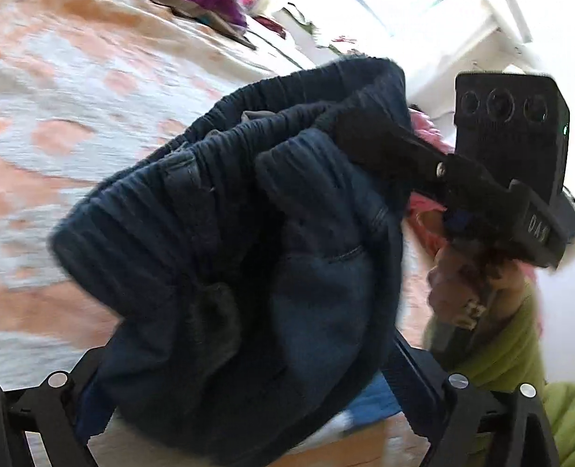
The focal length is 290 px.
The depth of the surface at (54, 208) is 132 mm.
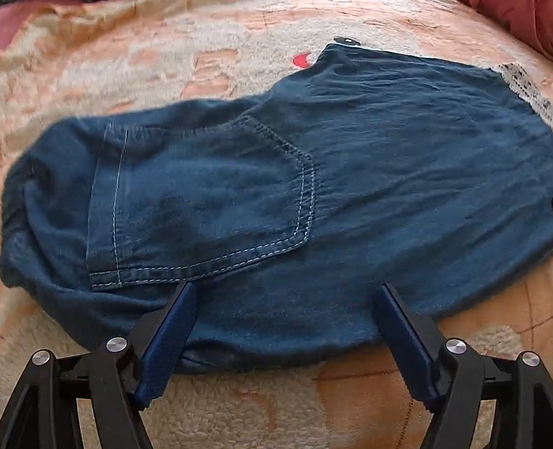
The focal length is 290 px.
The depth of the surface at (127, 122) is 154 mm.
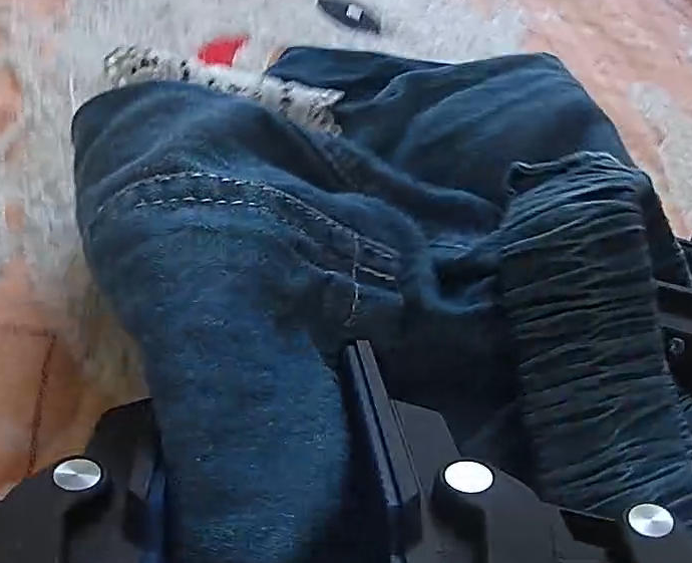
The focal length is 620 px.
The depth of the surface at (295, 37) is 243 mm.
